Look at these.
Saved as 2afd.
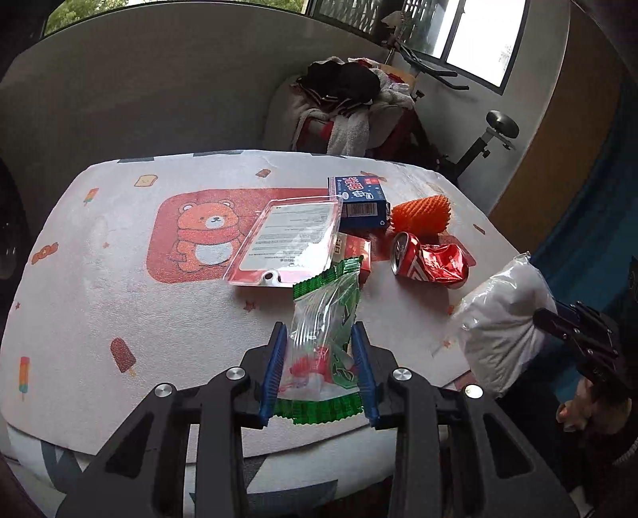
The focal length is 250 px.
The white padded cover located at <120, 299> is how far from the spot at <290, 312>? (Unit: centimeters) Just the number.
18.6

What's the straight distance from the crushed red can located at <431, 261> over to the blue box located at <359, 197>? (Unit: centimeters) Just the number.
12.7

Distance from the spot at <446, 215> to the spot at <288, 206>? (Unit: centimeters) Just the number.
25.4

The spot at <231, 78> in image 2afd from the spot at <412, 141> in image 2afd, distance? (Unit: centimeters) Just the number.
107.9

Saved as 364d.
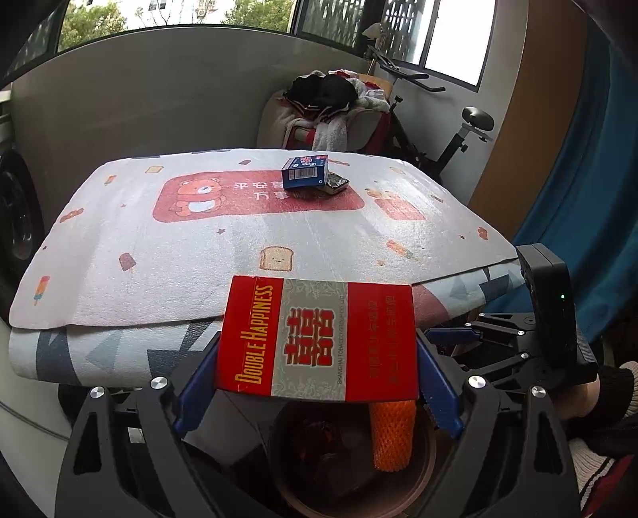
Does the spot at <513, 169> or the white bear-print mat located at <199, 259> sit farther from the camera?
spot at <513, 169>

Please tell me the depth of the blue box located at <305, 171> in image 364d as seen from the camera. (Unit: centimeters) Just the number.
40.8

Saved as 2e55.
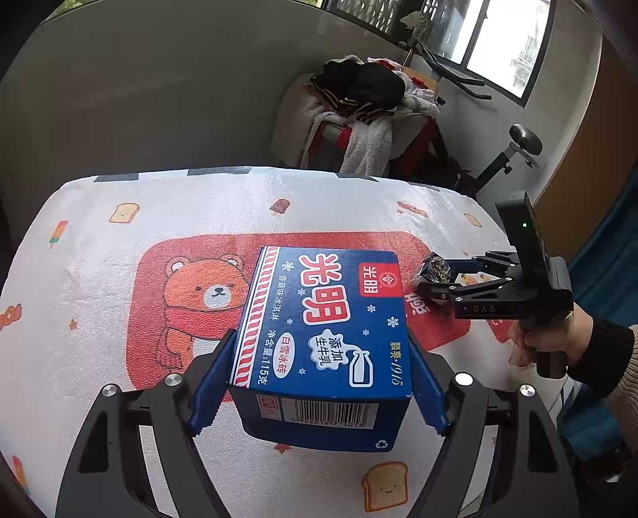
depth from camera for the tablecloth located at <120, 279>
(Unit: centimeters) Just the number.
18.9

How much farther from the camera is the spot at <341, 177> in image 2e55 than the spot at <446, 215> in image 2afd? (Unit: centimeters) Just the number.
6.9

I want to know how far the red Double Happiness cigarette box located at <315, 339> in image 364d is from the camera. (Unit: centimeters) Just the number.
9.9

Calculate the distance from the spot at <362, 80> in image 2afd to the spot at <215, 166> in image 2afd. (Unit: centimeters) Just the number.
78.0

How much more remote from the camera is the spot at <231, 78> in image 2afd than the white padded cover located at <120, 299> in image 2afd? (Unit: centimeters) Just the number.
62.8

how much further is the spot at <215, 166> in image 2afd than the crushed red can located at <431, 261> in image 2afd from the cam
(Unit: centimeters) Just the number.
12.6

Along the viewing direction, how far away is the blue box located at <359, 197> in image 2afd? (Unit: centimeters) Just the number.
32.1

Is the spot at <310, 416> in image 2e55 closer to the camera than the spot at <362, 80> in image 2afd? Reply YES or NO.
YES

